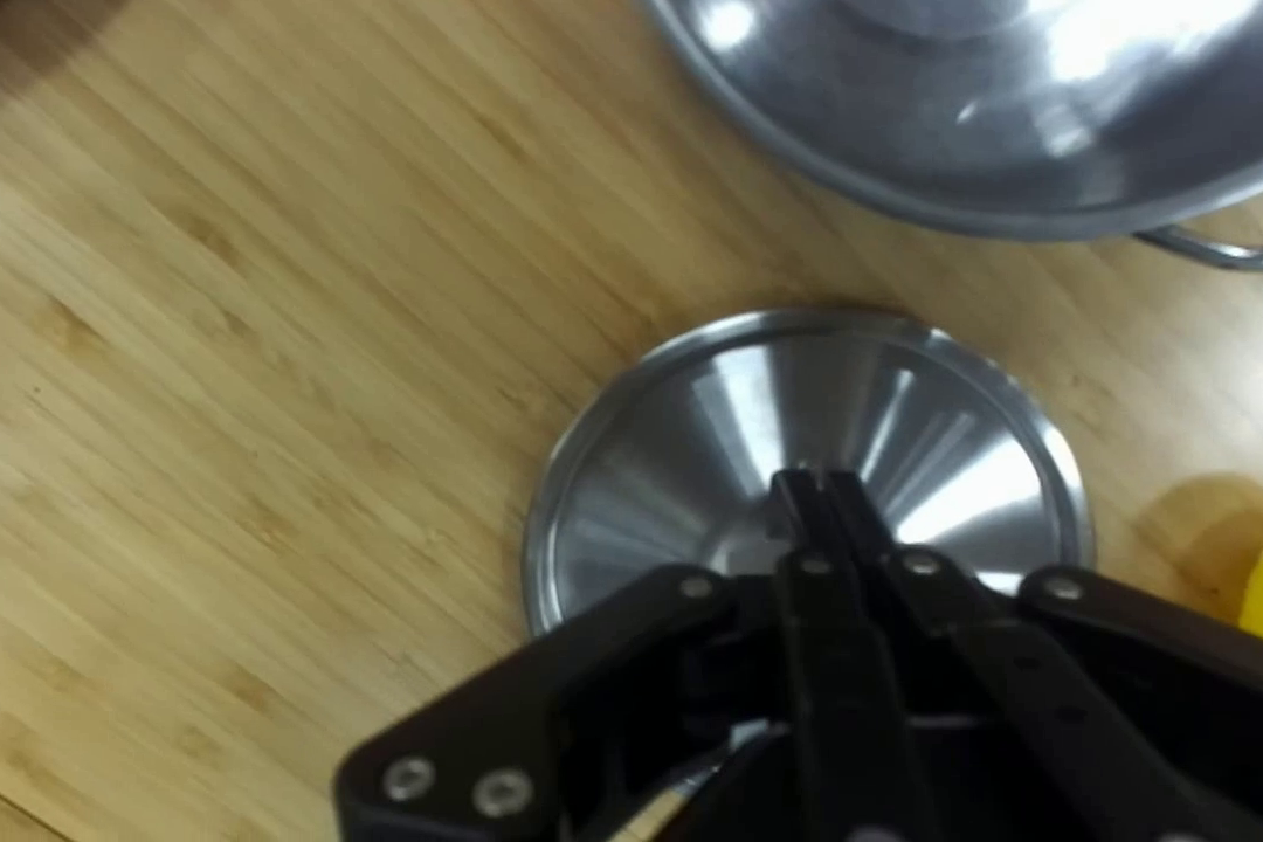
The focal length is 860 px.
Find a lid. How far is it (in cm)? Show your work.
Pixel: (636, 469)
Edges: (540, 482), (1061, 434)
Apparent size = sqrt((1061 - 540)**2 + (482 - 434)**2) = 523 px
True size ~ 10.6 cm
Depth = focal length * true size / apparent size = 860 * 10.6 / 523 = 17.4 cm
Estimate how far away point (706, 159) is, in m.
0.161
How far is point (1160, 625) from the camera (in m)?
0.111
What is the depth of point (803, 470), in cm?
16.6
